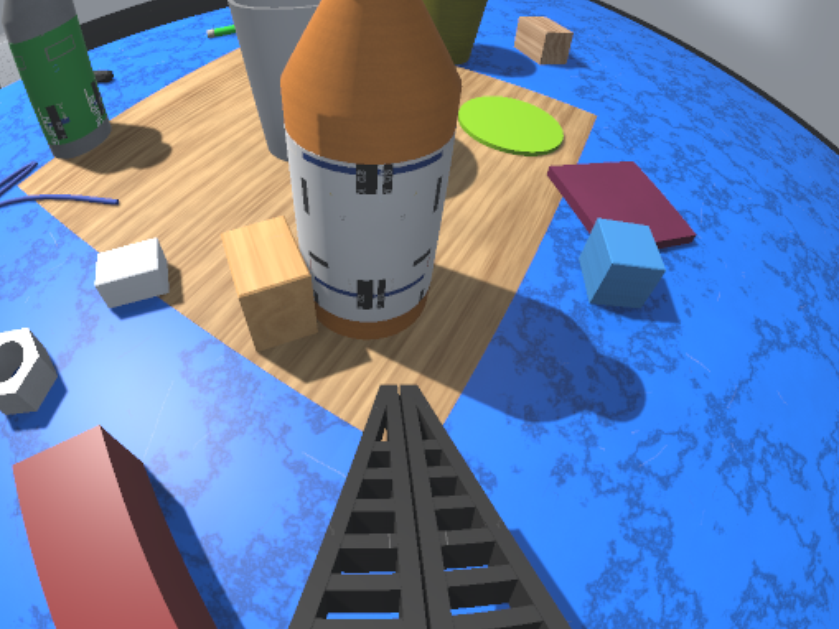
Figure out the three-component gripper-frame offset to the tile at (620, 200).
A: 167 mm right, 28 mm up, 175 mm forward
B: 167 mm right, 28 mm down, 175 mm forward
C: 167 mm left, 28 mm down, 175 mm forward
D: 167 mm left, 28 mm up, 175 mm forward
A: 167 mm right, 28 mm up, 175 mm forward

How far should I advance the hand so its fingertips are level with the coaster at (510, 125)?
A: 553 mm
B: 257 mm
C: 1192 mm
B: 257 mm

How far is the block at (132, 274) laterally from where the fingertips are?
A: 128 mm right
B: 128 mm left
B: 128 mm left

